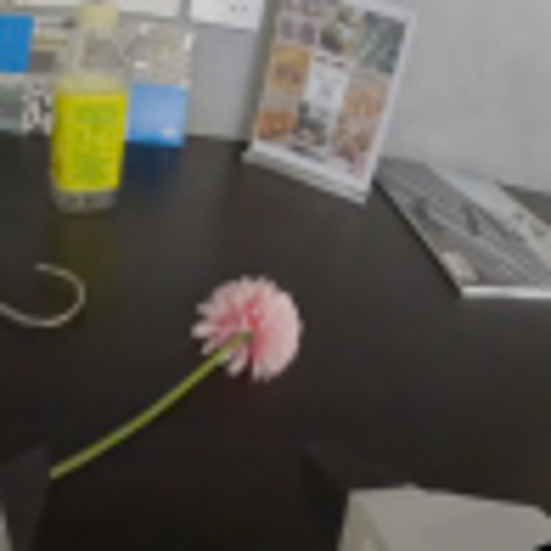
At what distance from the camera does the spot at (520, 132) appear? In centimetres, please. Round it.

71

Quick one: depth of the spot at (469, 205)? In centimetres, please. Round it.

60

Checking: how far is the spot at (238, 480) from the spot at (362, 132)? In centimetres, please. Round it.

39

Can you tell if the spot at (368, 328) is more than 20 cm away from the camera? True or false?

True

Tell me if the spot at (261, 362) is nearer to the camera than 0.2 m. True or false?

False

